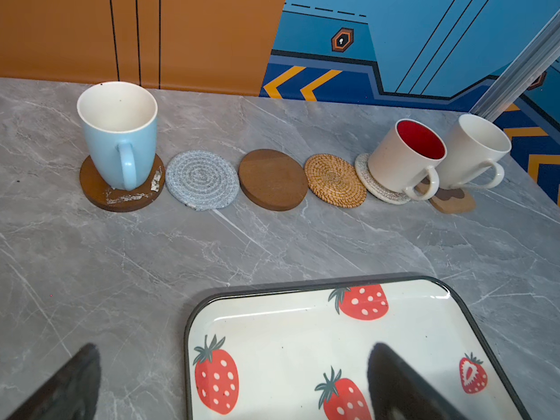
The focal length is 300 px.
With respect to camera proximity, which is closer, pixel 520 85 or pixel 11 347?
pixel 11 347

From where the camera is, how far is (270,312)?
349 mm

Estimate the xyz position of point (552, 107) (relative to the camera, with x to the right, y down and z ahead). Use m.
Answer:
(0.577, -0.210, 0.732)

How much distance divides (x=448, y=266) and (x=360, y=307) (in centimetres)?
17.7

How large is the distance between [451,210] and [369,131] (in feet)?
0.645

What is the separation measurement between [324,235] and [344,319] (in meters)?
0.110

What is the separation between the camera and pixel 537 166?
2.495ft

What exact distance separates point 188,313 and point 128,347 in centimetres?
6.6

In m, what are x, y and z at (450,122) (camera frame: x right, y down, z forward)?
(0.385, -0.192, 0.750)

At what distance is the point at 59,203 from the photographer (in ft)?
1.108

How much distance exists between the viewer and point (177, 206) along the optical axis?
39.1 cm

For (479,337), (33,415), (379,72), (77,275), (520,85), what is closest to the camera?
(33,415)

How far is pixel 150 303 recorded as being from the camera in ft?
1.033

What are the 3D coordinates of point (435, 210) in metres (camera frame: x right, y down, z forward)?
(0.253, -0.001, 0.550)

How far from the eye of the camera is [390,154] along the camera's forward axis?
489 mm

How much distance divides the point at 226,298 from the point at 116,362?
0.394 feet

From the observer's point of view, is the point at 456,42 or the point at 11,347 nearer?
the point at 11,347

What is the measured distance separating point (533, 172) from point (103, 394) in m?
0.913

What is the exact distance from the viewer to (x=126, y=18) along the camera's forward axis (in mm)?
433

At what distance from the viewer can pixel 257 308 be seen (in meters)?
0.344

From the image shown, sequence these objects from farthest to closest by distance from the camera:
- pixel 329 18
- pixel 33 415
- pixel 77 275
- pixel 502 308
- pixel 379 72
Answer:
1. pixel 379 72
2. pixel 329 18
3. pixel 502 308
4. pixel 77 275
5. pixel 33 415

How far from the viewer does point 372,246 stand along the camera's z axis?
1.508 feet

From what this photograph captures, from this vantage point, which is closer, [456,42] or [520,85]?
[456,42]
